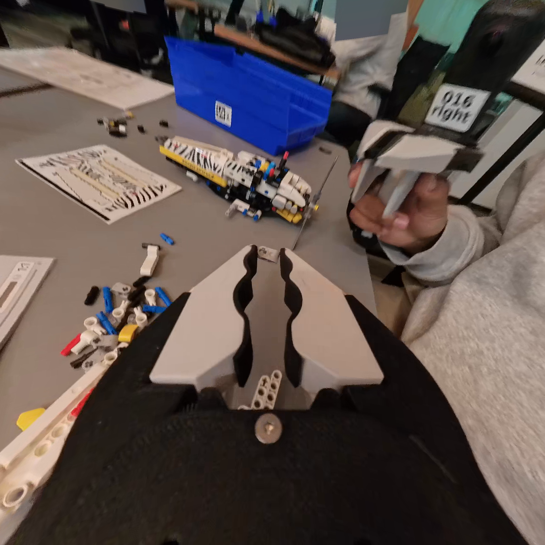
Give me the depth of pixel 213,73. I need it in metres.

0.41 m

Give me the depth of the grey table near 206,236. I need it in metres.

0.26 m

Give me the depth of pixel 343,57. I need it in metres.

1.40 m

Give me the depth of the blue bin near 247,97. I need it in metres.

0.41 m

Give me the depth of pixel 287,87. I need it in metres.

0.55 m

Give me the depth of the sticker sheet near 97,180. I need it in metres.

0.28 m

